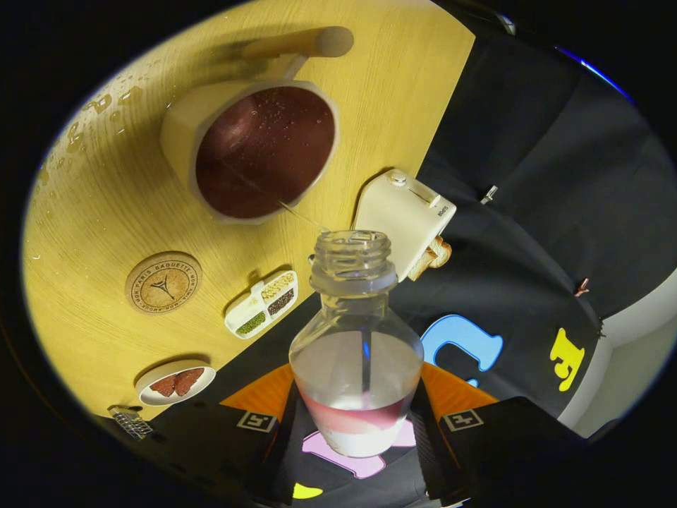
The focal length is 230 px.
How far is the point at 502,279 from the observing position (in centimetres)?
76.4

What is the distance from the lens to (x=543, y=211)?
2.474ft

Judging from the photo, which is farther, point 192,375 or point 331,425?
point 192,375

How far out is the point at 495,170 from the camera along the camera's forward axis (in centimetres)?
82.3

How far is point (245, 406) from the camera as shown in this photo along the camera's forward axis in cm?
7.7

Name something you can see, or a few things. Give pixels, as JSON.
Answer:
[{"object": "juice-filled cup", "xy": [257, 151]}, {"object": "table", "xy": [102, 212]}, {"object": "clear bottle", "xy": [356, 353]}]

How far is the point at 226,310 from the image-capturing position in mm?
323

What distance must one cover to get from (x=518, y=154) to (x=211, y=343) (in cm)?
127.0

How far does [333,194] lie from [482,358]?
2.451ft

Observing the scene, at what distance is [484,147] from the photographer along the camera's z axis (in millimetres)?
786

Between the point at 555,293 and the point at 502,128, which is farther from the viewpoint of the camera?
the point at 555,293

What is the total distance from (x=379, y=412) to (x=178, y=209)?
0.222 meters

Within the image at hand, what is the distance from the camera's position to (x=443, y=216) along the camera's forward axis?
368mm

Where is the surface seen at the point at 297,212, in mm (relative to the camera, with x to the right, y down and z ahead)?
(-60, -69, 325)

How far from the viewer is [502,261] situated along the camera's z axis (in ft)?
2.669

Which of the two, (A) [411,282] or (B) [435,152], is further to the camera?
(B) [435,152]

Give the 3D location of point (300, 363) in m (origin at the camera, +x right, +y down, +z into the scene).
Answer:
(-0.018, 0.056, 0.094)

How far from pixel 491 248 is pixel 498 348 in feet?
1.605
